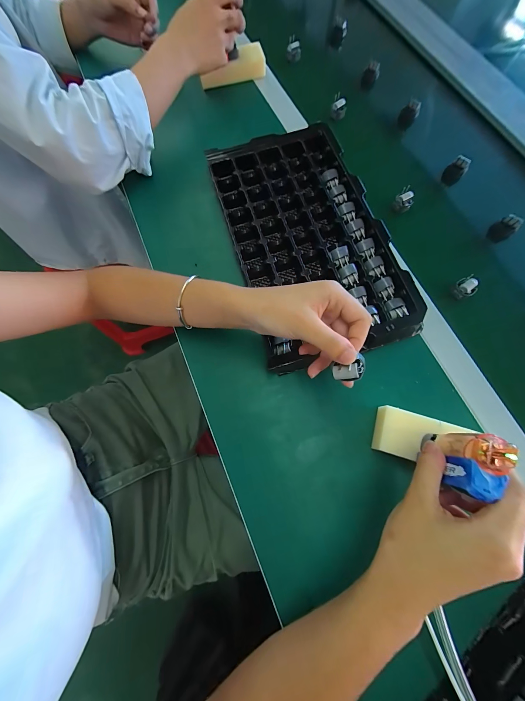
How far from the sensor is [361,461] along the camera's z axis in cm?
30.0

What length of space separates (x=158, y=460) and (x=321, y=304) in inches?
13.76

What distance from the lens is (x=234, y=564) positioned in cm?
41.0

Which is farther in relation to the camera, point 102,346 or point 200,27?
point 102,346

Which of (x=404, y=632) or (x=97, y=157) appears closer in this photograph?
(x=404, y=632)

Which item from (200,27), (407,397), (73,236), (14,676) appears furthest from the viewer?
(73,236)

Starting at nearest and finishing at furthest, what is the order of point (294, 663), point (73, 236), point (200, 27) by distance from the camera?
point (294, 663) → point (200, 27) → point (73, 236)

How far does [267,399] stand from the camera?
12.67 inches

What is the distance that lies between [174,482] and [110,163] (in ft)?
1.615

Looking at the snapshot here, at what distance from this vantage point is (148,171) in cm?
41.0

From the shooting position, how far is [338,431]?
31.0cm

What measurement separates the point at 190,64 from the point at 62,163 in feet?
0.796

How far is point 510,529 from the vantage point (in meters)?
0.184

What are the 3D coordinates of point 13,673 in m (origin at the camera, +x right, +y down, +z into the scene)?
(-0.146, 0.189, 0.151)

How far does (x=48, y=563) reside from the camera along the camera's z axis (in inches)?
7.50

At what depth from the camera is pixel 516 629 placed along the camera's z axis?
0.791 feet

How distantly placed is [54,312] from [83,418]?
17.9 centimetres

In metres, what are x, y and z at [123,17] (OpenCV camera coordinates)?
(-0.240, -0.575, 0.445)

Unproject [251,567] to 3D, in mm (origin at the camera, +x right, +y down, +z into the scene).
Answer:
(-18, 350, 416)

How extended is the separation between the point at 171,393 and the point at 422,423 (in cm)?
38.9

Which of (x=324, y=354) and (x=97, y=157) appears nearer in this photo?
(x=324, y=354)

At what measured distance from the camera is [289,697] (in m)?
0.199

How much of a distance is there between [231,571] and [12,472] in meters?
0.373
